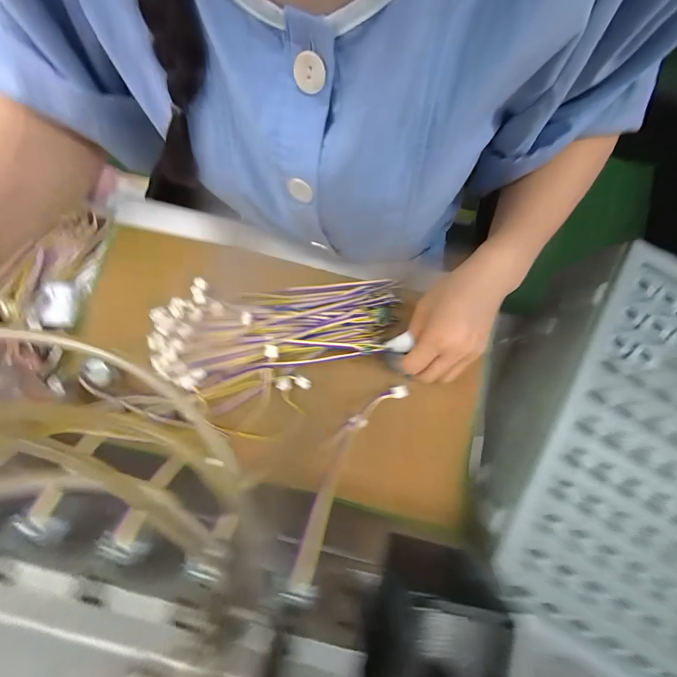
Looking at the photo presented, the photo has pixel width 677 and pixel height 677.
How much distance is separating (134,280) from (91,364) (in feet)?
0.538

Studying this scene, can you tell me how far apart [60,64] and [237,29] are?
142 mm

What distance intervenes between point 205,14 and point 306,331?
23.2 centimetres

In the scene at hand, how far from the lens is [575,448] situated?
0.290 m

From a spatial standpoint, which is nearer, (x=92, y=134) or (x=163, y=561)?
(x=163, y=561)

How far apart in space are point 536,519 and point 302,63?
402mm

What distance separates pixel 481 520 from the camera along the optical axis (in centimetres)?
27.8

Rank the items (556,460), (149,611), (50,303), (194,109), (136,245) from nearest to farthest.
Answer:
(149,611) → (194,109) → (556,460) → (50,303) → (136,245)

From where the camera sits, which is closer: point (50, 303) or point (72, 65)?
point (72, 65)

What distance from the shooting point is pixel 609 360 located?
0.297m

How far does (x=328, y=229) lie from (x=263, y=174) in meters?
0.061

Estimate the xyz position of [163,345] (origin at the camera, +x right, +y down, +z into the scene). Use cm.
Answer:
(-17.6, 0.7, 29.4)

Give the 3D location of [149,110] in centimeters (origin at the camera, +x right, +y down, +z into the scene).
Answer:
(-13.6, -16.5, 21.1)

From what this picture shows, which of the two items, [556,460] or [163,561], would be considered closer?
[163,561]

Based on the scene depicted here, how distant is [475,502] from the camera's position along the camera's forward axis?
287 mm

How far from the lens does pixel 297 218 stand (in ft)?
0.769

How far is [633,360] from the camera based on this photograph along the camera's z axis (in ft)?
0.999

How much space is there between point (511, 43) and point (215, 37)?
146 mm

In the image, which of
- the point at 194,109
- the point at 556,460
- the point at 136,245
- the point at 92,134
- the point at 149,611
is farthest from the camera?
the point at 136,245

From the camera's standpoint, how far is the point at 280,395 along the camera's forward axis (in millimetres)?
309

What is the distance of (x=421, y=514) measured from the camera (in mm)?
298

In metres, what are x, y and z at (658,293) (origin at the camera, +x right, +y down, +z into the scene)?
(0.345, -0.049, 0.316)

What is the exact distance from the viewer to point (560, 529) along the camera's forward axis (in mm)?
278
